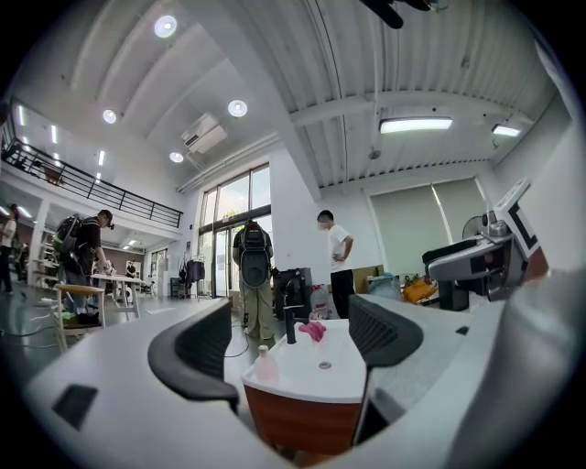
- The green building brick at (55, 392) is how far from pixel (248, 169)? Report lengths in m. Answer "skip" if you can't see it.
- skip
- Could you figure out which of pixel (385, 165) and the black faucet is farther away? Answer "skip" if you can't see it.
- Pixel (385, 165).
